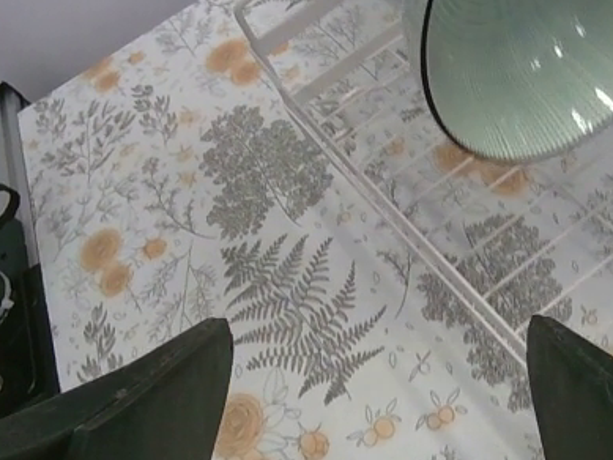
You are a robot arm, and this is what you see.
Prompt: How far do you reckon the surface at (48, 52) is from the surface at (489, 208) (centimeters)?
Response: 55.1 cm.

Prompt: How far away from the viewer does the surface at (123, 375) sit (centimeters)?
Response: 10.8 cm.

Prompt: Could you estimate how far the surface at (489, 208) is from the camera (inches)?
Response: 15.7 in.

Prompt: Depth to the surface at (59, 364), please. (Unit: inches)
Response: 18.9 in.

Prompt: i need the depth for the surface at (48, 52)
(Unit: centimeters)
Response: 72.7 cm.

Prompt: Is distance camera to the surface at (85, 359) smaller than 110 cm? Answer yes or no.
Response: Yes.

